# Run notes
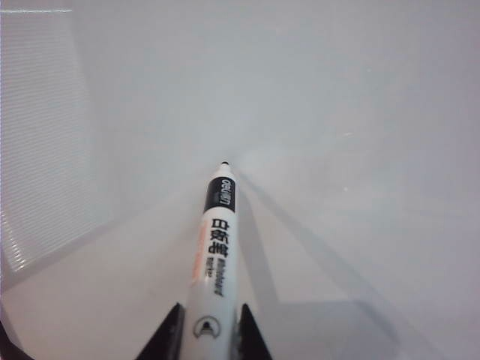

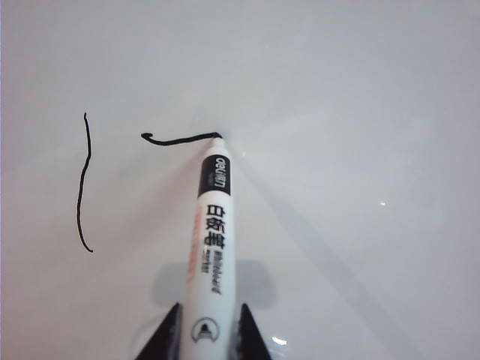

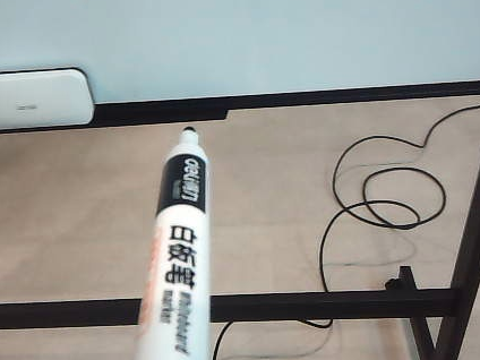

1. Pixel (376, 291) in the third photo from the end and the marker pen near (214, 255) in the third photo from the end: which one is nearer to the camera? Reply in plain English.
Comparing how far pixel (376, 291) in the third photo from the end and the marker pen near (214, 255) in the third photo from the end are from the camera, the nearer is the marker pen near (214, 255) in the third photo from the end.
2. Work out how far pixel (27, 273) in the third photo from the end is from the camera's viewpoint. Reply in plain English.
Pixel (27, 273) in the third photo from the end sits 18.0 inches from the camera.
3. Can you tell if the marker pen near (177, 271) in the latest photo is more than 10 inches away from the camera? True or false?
False.
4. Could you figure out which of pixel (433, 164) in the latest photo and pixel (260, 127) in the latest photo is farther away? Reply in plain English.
Of the two, pixel (433, 164) in the latest photo and pixel (260, 127) in the latest photo, the farther is pixel (260, 127) in the latest photo.
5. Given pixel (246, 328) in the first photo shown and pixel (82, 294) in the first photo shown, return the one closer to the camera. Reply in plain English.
Between pixel (246, 328) in the first photo shown and pixel (82, 294) in the first photo shown, the one that comes first in depth is pixel (246, 328) in the first photo shown.
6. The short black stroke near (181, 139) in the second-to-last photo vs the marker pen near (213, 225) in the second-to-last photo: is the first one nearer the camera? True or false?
False.
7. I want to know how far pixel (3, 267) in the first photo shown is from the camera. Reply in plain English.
From the look of it, pixel (3, 267) in the first photo shown is 19.3 inches from the camera.
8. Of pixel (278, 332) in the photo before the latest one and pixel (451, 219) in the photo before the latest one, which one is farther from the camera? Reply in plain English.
Between pixel (451, 219) in the photo before the latest one and pixel (278, 332) in the photo before the latest one, the greater distance from the camera belongs to pixel (278, 332) in the photo before the latest one.
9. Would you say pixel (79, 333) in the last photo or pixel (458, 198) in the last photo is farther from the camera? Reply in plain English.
Of the pair pixel (79, 333) in the last photo and pixel (458, 198) in the last photo, the one farther out is pixel (458, 198) in the last photo.
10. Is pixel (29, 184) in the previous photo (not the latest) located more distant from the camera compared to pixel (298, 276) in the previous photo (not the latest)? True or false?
True.
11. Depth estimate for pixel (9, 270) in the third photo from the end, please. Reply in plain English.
Looking through the camera, pixel (9, 270) in the third photo from the end is about 19.1 inches away.
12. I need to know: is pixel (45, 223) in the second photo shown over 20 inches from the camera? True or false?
False.
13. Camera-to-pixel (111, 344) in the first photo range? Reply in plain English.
The camera depth at pixel (111, 344) in the first photo is 15.0 inches.
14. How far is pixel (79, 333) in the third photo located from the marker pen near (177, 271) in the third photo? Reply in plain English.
Between pixel (79, 333) in the third photo and the marker pen near (177, 271) in the third photo, the distance is 45.3 inches.
